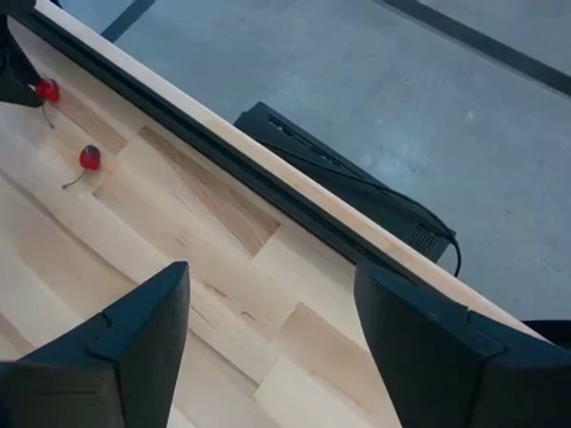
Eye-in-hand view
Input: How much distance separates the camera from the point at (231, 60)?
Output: Around 1.40 m
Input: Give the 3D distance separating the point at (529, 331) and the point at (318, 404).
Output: Around 0.18 m
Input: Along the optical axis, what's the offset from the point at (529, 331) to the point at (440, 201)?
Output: Around 0.93 m
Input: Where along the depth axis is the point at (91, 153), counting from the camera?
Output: Around 0.35 m
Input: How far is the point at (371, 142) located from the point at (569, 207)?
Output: Around 0.62 m
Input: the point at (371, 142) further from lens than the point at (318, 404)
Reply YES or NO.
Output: YES
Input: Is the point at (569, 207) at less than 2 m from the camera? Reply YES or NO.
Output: YES
